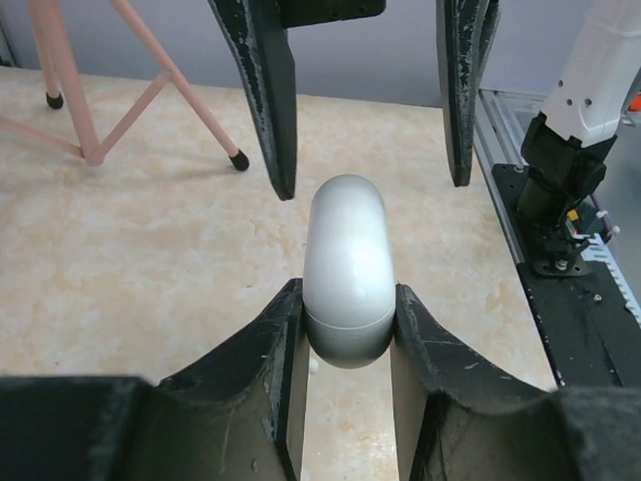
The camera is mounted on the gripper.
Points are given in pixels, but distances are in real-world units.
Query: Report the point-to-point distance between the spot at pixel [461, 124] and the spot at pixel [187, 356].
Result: 37.1 cm
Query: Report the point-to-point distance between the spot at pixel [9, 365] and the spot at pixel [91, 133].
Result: 25.6 cm
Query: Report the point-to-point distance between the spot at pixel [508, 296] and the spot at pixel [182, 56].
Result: 60.5 cm
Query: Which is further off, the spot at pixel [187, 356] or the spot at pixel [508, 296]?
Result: the spot at pixel [508, 296]
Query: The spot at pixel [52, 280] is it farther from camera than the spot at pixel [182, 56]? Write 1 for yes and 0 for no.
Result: 0
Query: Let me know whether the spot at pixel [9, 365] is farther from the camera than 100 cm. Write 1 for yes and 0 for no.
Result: 0
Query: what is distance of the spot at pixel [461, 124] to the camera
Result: 13.4 cm
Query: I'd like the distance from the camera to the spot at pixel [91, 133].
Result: 54.1 cm
